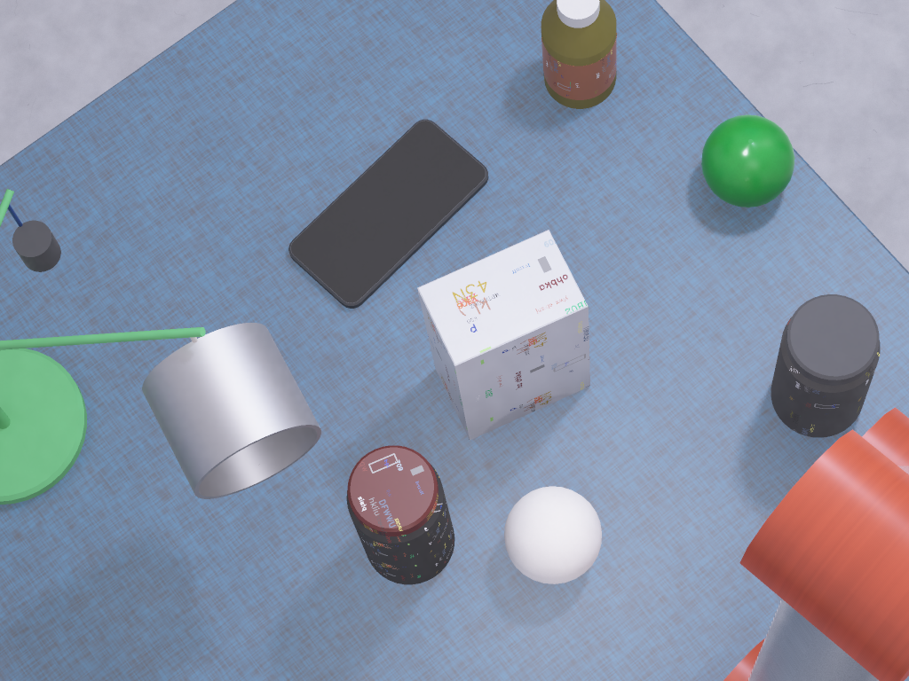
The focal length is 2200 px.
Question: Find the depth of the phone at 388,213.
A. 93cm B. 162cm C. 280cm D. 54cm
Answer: B

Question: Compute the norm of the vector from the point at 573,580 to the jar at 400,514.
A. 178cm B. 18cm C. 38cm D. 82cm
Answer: B

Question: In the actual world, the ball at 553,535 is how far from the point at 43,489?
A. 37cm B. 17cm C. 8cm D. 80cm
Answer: A

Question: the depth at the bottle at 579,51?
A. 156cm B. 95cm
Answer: A

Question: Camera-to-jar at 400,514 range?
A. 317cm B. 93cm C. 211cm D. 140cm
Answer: D

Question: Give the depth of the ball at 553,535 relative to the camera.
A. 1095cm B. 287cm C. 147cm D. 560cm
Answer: C

